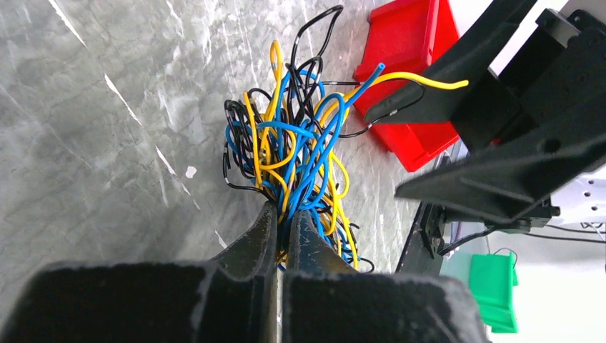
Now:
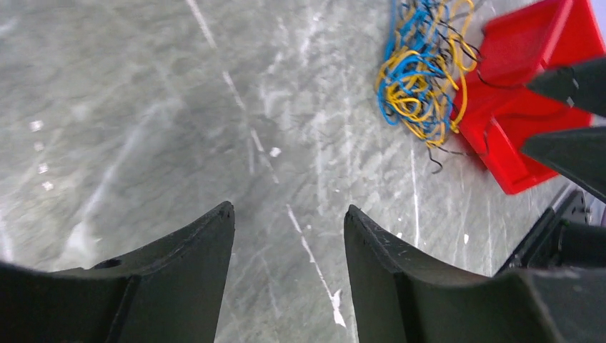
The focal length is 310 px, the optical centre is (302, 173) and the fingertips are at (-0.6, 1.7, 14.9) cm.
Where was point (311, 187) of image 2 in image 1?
[238, 204]
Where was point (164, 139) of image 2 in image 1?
[22, 184]
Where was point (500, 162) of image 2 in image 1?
[400, 144]
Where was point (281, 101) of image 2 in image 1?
[188, 107]
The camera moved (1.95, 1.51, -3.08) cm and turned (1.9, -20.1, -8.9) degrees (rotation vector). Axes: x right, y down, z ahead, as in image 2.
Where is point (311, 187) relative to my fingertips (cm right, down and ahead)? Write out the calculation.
Match in image 1: (238, 204)
Lens distortion: small
With the camera's turn undone = (238, 204) rotated by (-1.9, 20.1, 8.9) degrees = (343, 212)
Parallax in x = 343 - 311 = 32 px
Pixels from centre = 343 - 302 = 41 px
Depth = (focal length × move right - pixels from centre × move ahead) / parallax = (310 × 1.95 - 41 × (-3.08)) / 32 = (604.5 - (-126.28)) / 32 = 730.78 / 32 = 22.8 cm
Right of the camera = (x - centre x) × depth / focal length = (311 - 302) × 22.8 / 310 = 0.7 cm
Down from the camera = (y - centre y) × depth / focal length = (187 - 173) × 22.8 / 310 = 1.0 cm
From the fingertips = (right, down, depth) - fingertips = (0.7, 1.0, 22.8) - (-0.6, 1.7, 14.9) = (1.3, -0.7, 7.9) cm
Between the fingers? no
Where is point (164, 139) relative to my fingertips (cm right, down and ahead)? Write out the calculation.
Match in image 1: (22, 184)
Lens distortion: small
With the camera's turn undone = (22, 184) rotated by (-1.9, 20.1, 8.9) degrees = (177, 164)
Parallax in y = 164 - 139 = 25 px
Pixels from centre = 164 - 173 = -9 px
Depth = (focal length × move down - pixels from centre × move ahead) / parallax = (310 × 1.51 - (-9) × (-3.08)) / 25 = (468.1 - 27.72) / 25 = 440.38 / 25 = 17.6 cm
Right of the camera = (x - centre x) × depth / focal length = (164 - 302) × 17.6 / 310 = -7.8 cm
Down from the camera = (y - centre y) × depth / focal length = (139 - 173) × 17.6 / 310 = -1.9 cm
From the fingertips = (right, down, depth) - fingertips = (-7.8, -1.9, 17.6) - (-0.6, 1.7, 14.9) = (-7.2, -3.6, 2.7) cm
Between the fingers? no
